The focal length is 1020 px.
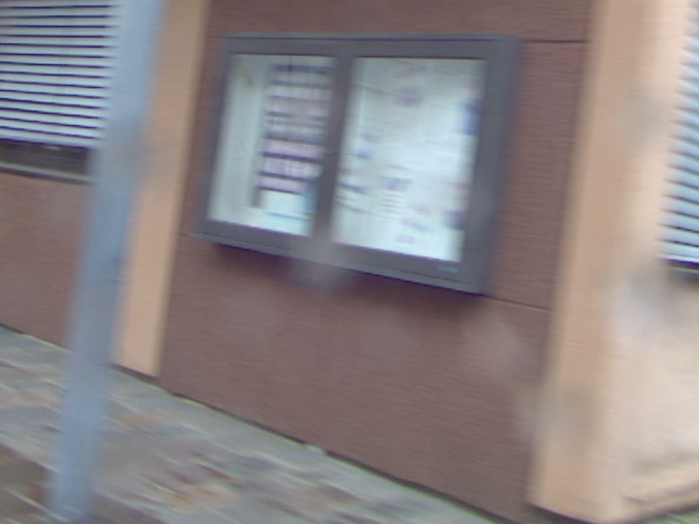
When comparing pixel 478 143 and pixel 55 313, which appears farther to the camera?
pixel 55 313

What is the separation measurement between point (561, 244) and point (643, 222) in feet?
1.31

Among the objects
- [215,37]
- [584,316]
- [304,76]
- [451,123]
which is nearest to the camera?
[584,316]

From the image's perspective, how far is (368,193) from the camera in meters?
5.57

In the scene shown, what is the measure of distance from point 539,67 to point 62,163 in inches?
165

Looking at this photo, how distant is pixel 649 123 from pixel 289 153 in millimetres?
2232

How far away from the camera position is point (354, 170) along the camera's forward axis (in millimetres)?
5637

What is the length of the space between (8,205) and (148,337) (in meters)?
1.96

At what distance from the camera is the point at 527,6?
486 centimetres

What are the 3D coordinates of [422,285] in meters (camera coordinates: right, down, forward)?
(0.36, 0.11, 4.97)

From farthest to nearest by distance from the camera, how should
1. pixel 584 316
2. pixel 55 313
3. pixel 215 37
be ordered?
pixel 55 313 > pixel 215 37 > pixel 584 316

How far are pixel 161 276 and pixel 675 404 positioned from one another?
3201 mm

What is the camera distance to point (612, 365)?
4.52m

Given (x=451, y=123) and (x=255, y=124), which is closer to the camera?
(x=451, y=123)

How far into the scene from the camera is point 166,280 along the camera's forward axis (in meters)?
6.48

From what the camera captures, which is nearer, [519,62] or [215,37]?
[519,62]

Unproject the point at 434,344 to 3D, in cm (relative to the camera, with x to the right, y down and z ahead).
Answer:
(43, 39, 513)

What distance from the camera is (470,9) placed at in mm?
5128

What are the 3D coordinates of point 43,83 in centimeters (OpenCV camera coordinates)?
(-232, -131, 773)

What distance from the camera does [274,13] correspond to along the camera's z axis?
237 inches

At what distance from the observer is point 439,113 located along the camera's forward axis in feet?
17.3

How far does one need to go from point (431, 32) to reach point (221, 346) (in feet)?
7.22

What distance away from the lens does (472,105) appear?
202 inches
